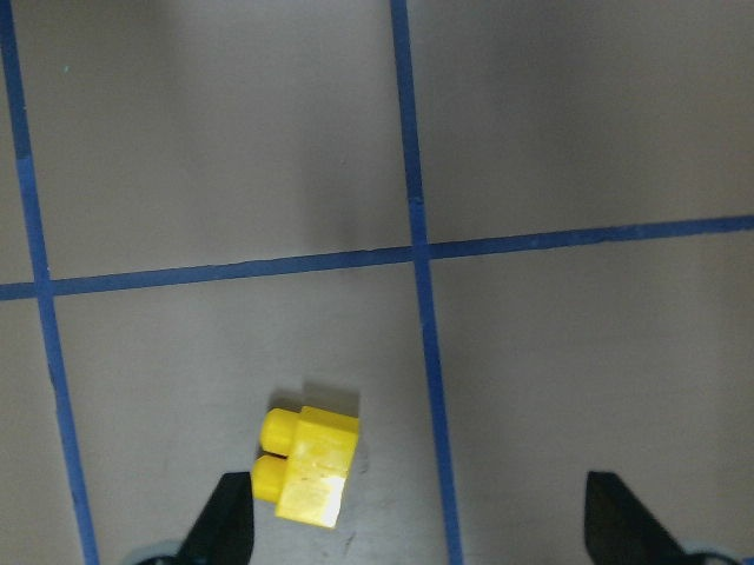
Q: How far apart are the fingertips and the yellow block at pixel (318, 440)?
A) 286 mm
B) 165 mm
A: B) 165 mm
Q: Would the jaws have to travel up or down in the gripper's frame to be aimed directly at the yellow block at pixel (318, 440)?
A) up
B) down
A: B) down
